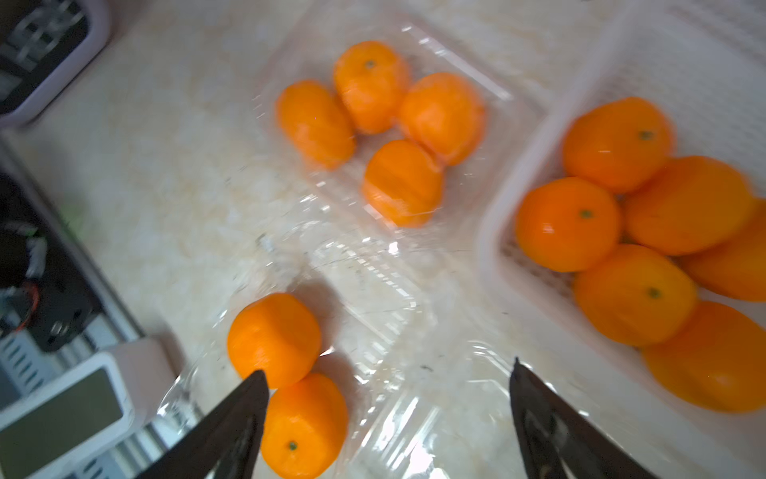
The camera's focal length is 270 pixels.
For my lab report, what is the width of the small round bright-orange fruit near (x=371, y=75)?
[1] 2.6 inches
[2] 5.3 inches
1
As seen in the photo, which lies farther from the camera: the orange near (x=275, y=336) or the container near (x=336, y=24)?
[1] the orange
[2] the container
2
